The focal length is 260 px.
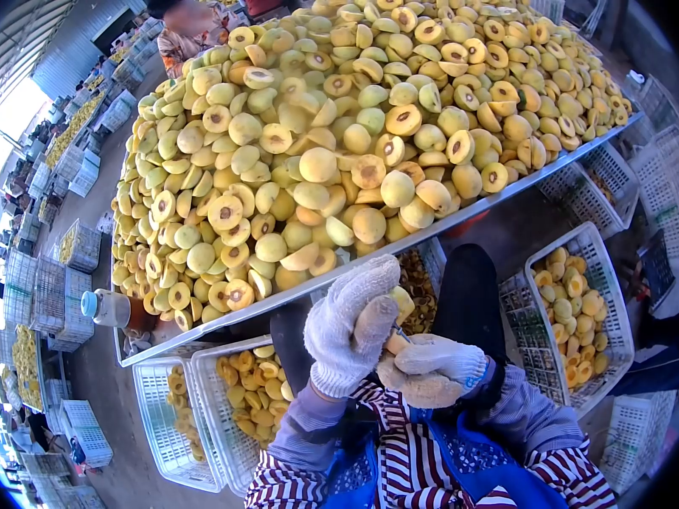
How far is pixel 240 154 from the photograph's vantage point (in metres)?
0.476

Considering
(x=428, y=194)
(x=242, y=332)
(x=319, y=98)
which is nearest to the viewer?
(x=428, y=194)

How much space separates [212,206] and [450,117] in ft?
1.689

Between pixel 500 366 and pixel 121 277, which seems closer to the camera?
pixel 500 366

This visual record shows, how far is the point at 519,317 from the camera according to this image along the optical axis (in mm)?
685

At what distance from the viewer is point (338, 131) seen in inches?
20.57

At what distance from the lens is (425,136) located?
461 mm

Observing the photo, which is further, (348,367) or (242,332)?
(242,332)

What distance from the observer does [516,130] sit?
43.8cm

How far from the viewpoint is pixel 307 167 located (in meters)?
0.468

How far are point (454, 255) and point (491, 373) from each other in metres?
0.284

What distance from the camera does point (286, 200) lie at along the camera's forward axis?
0.552m

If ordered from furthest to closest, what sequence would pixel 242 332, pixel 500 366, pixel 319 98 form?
1. pixel 242 332
2. pixel 319 98
3. pixel 500 366

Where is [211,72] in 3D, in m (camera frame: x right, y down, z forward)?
(-0.276, -0.402, 0.419)

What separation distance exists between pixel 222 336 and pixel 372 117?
0.858 metres

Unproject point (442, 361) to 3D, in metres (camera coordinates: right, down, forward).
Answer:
(0.100, 0.103, 0.224)

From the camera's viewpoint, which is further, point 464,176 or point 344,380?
point 464,176

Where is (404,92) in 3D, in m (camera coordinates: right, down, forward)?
(0.135, -0.322, 0.440)

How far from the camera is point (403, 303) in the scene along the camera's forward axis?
24.6cm

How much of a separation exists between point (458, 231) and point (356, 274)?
0.791 meters

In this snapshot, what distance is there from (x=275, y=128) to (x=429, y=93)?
0.326 m

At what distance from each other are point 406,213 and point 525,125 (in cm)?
36.9

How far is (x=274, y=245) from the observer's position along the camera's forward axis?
51.4 cm
